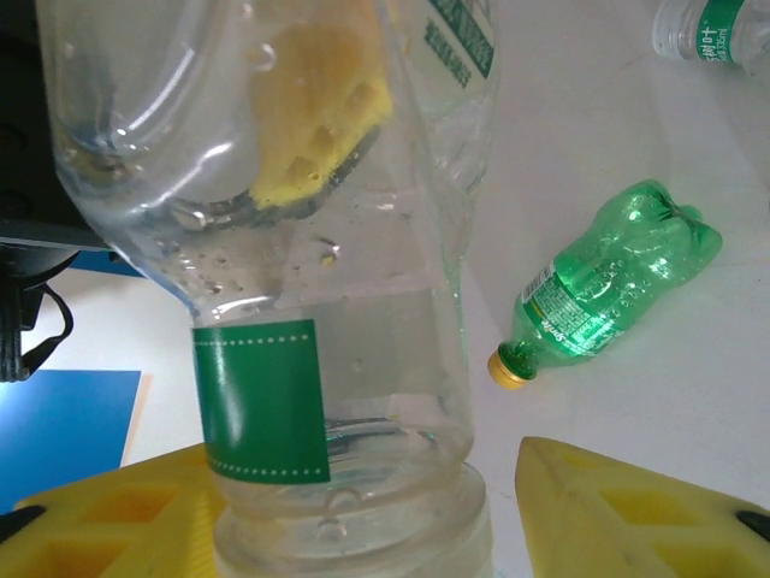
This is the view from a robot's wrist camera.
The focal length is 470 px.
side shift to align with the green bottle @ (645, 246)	Right by 13.7 centimetres
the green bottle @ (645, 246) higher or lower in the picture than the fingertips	Higher
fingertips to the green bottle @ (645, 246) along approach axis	16.6 centimetres
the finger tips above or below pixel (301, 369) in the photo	Below
